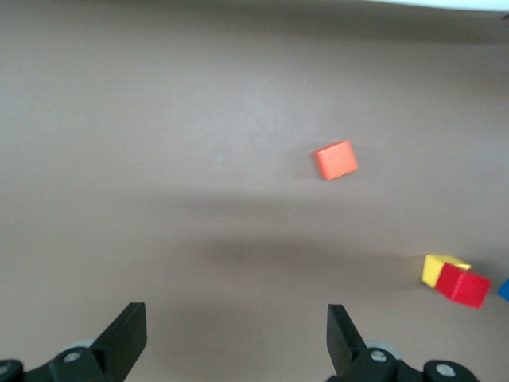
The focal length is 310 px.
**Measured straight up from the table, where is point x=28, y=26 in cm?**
0.0

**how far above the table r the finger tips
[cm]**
39.1

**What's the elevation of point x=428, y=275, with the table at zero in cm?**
1.7

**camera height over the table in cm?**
54.5

